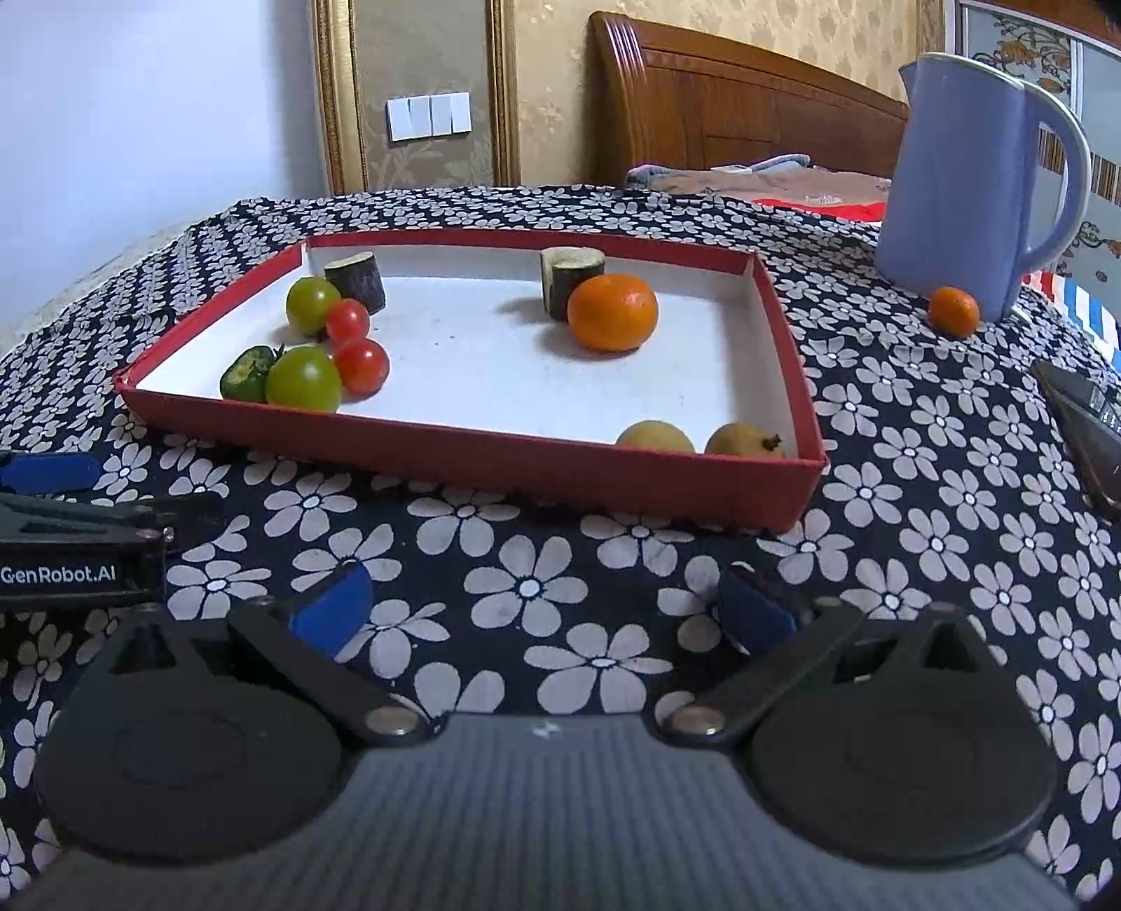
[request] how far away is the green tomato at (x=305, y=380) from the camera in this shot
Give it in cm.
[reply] 20.3 cm
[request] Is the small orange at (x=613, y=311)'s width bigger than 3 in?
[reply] No
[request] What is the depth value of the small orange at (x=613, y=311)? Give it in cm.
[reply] 24.0 cm
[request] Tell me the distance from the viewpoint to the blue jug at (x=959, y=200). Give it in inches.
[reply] 11.8 in
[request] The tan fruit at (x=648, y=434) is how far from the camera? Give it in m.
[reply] 0.173 m
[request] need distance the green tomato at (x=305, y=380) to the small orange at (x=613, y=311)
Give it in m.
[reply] 0.142 m
